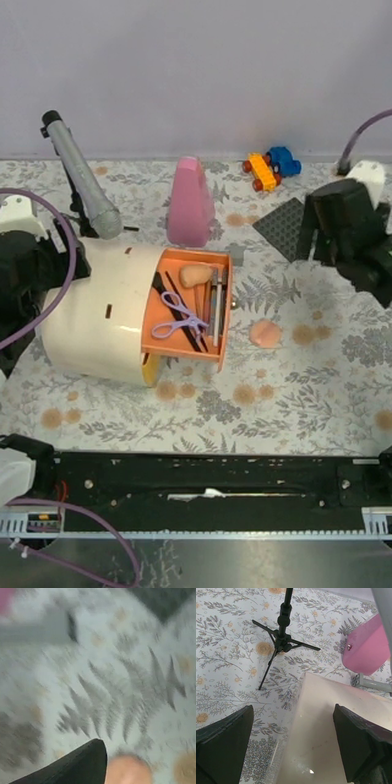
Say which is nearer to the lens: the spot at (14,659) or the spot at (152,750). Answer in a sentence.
In the depth comparison of the spot at (14,659) and the spot at (152,750), the closer one is the spot at (152,750).
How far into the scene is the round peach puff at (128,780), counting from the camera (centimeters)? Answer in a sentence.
Looking through the camera, the round peach puff at (128,780) is about 37.7 cm away.
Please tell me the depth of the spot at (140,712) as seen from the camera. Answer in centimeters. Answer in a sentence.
Looking through the camera, the spot at (140,712) is about 39.5 cm away.
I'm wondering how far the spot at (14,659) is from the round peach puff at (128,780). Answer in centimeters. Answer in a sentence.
Measured point to point, the round peach puff at (128,780) and the spot at (14,659) are 19.8 cm apart.
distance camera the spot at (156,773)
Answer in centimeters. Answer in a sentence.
The distance from the camera to the spot at (156,773) is 38.2 cm.
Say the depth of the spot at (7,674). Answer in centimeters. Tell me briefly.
The spot at (7,674) sits 44.8 cm from the camera.
